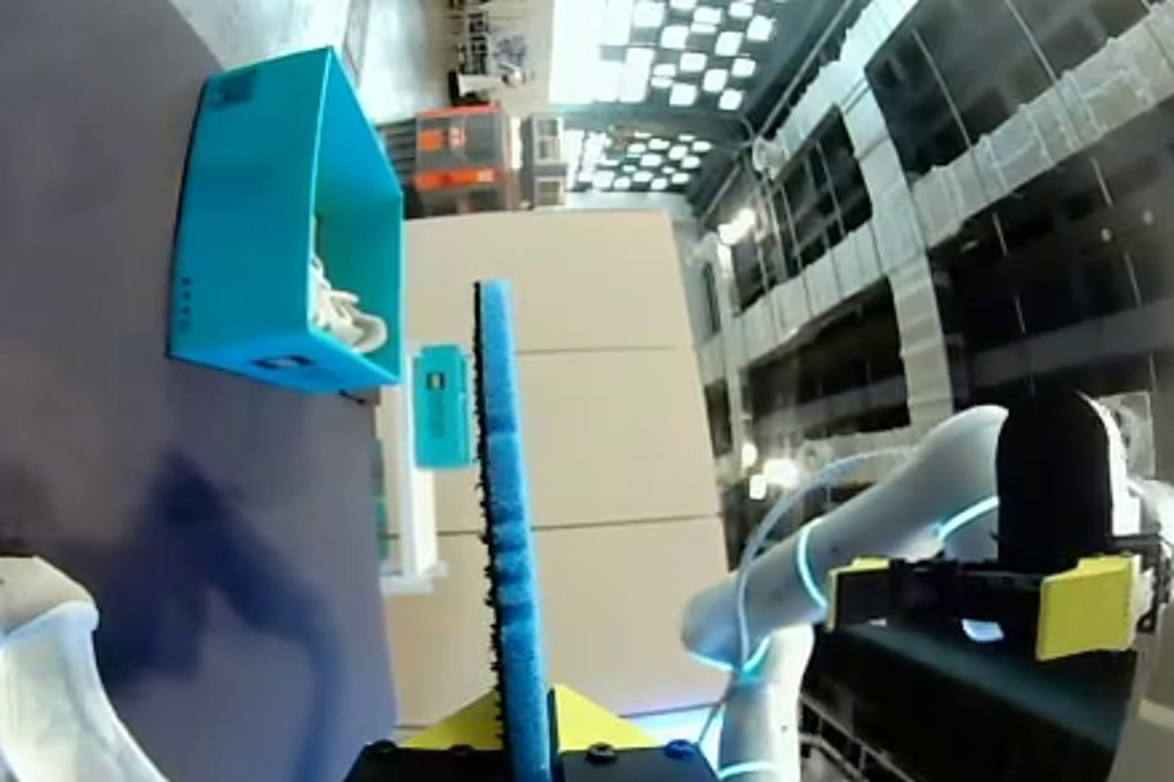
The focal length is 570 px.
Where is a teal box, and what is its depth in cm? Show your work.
Position in the image: (441, 366)
Endpoints: (439, 345), (444, 467)
Size in pixels = sqrt((444 - 439)^2 + (467 - 345)^2) = 122 px
Physical size ≈ 40.6 cm
Distance from the camera = focal length * physical size / size in pixels = 570 * 40.6 / 122 = 189.7 cm
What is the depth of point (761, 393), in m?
7.271
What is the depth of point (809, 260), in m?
6.000
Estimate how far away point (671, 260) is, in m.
2.630
